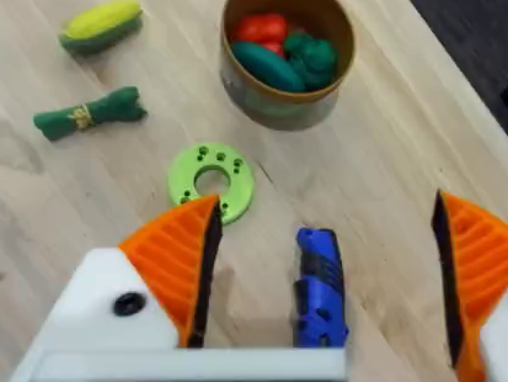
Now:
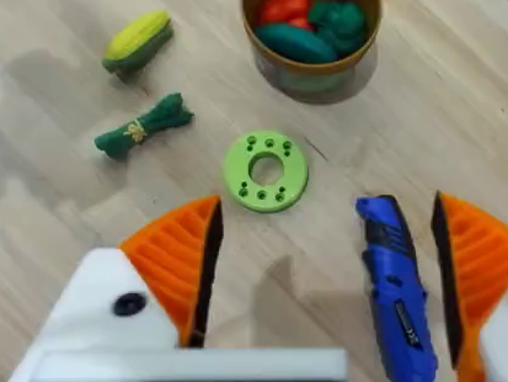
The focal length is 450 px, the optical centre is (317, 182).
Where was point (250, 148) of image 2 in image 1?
[200, 158]
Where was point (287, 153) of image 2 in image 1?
[236, 170]
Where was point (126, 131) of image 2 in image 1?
[70, 114]
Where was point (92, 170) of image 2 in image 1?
[23, 148]
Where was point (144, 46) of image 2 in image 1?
[108, 32]
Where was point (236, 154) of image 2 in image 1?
[184, 161]
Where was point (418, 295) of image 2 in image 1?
[342, 331]
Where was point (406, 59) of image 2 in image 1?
[364, 104]
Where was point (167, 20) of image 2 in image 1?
[138, 12]
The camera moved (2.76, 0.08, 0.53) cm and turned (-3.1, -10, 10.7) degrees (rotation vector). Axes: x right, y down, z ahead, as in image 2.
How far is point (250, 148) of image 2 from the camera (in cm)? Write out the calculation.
Same point in image 1: (200, 158)
Lens distortion: small
Without the rotation = (200, 158) rotated by (3.1, 10, -10.7) degrees = (276, 149)
Disparity in x = 276 − 250 = 26 px
Pixels from centre = 276 − 317 = -41 px
Depth = (focal length × move right − pixels from centre × move ahead) ÷ disparity = (450 × 2.76 − (-41) × 0.53) ÷ 26 = (1242 − (-21.73)) ÷ 26 = 1263.73 ÷ 26 = 48.6 cm
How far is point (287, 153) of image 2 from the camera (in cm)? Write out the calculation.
Same point in image 1: (236, 170)
Lens distortion: small
Without the rotation = (236, 170) rotated by (3.1, 10, -10.7) degrees = (312, 154)
Disparity in x = 312 − 287 = 25 px
Pixels from centre = 312 − 317 = -5 px
Depth = (focal length × move right − pixels from centre × move ahead) ÷ disparity = (450 × 2.76 − (-5) × 0.53) ÷ 25 = (1242 − (-2.65)) ÷ 25 = 1244.65 ÷ 25 = 49.8 cm
